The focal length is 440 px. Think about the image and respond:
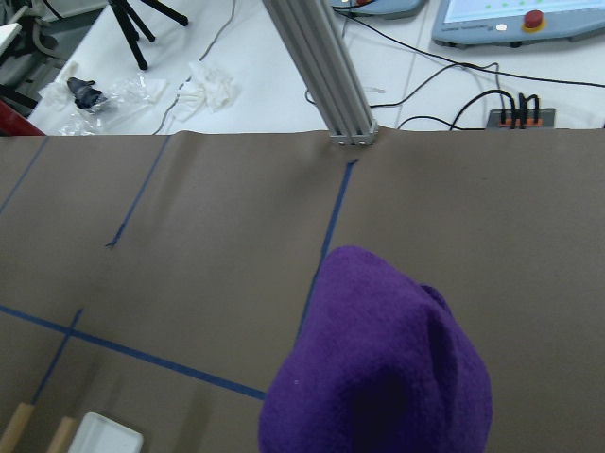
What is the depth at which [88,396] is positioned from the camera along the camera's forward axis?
2.053ft

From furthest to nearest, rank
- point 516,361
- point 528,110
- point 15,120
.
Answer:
point 15,120 > point 528,110 > point 516,361

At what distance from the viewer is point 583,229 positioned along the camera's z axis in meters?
0.473

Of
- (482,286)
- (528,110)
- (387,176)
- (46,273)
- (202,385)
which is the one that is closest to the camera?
(482,286)

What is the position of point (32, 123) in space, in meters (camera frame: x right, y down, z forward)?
(-0.818, -0.308, 1.315)

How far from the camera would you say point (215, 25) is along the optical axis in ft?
3.910

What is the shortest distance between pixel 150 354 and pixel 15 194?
24.10 inches

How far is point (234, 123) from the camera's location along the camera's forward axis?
37.70 inches

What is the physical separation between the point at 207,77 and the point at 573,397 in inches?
38.31

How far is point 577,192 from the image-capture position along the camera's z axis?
49.5 centimetres

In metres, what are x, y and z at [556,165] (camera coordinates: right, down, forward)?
(0.301, -0.071, 0.520)

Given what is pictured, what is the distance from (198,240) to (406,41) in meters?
0.568

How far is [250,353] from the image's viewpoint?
55.8 centimetres

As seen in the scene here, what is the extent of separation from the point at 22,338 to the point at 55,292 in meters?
0.090

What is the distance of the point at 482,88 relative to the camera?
29.27 inches

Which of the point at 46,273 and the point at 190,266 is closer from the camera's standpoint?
the point at 190,266

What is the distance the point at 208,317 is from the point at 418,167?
0.357m

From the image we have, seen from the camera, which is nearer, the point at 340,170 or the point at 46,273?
the point at 340,170

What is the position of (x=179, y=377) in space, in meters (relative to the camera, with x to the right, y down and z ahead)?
(-0.166, 0.204, 0.582)

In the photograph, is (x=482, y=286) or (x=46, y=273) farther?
(x=46, y=273)

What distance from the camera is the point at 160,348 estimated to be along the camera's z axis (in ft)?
2.024

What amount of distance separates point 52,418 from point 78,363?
80 millimetres

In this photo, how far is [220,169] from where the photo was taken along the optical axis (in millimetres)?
752
